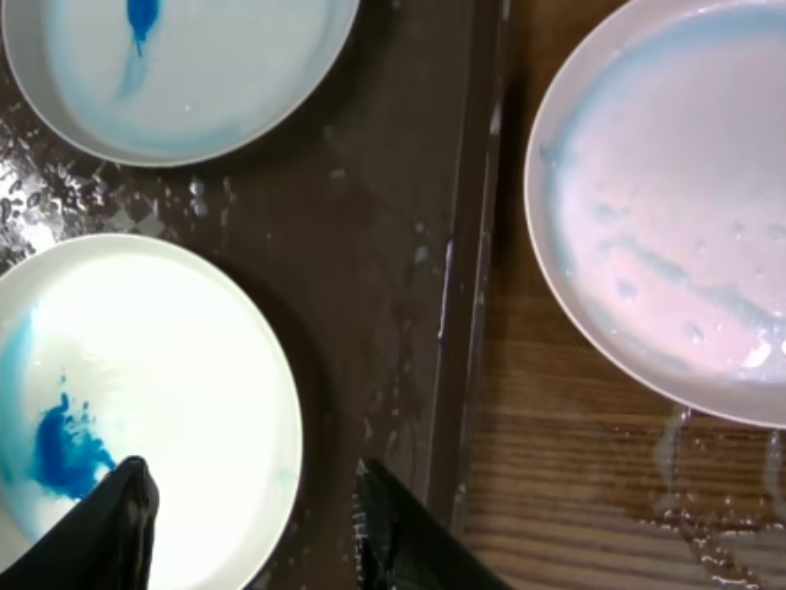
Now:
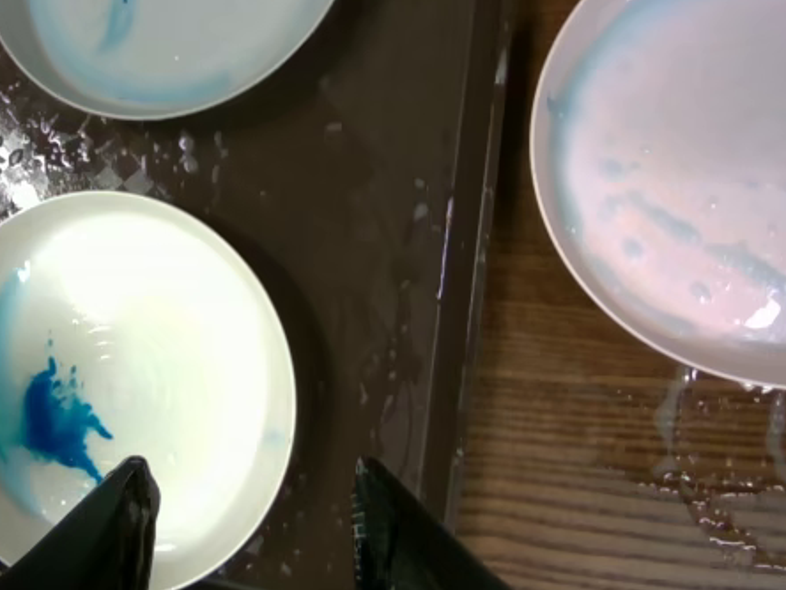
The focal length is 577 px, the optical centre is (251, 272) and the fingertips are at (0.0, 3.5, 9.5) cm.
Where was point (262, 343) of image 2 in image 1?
[270, 381]
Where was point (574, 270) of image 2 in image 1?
[569, 311]
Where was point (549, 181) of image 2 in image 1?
[544, 225]
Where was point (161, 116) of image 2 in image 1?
[173, 163]
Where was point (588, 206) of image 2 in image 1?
[582, 249]
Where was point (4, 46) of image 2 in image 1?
[24, 95]
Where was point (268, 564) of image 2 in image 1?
out of view
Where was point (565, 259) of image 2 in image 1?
[560, 301]
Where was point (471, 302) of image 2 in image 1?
[471, 341]
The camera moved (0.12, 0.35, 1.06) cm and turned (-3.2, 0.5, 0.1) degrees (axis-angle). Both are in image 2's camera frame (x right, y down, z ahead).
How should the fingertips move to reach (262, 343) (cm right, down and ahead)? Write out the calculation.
Same point in image 1: (270, 381)
Lens distortion: small
With the camera's turn undone = (270, 381) rotated by (3.2, -0.5, -0.1) degrees = (265, 348)
Parallax in y = 348 − 343 = 5 px, too small to triangulate
Estimated depth ≈ 25.9 cm
Right of the camera = (x − centre x) × depth ÷ focal length = (262 − 251) × 25.9 ÷ 577 = 0.5 cm
Down from the camera = (y − centre y) × depth ÷ focal length = (343 − 272) × 25.9 ÷ 577 = 3.2 cm
Offset = (right, down, depth) − fingertips = (0.5, 3.2, 25.9) − (0.0, 3.5, 9.5) = (0.5, -0.3, 16.4) cm
Is that point where the fingertips would close? no
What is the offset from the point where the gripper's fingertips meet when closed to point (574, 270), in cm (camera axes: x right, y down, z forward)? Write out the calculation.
Same point in image 1: (569, 311)
Lens distortion: small
With the camera's turn undone = (569, 311) rotated by (3.2, -0.5, -0.1) degrees = (562, 278)
Parallax in x = 562 − 574 = -12 px
Pixels from centre = 562 − 251 = 311 px
Depth = (focal length × move right − pixels from centre × move ahead) ÷ parallax = (577 × 0.12 − 311 × 1.06) ÷ (-12) = (69.24 − 329.66) ÷ (-12) = -260.42 ÷ (-12) = 21.7 cm
Right of the camera = (x − centre x) × depth ÷ focal length = (574 − 251) × 21.7 ÷ 577 = 12.1 cm
Down from the camera = (y − centre y) × depth ÷ focal length = (270 − 272) × 21.7 ÷ 577 = -0.1 cm
Offset = (right, down, depth) − fingertips = (12.1, -0.1, 21.7) − (0.0, 3.5, 9.5) = (12.1, -3.6, 12.2) cm
Is that point where the fingertips would close? no
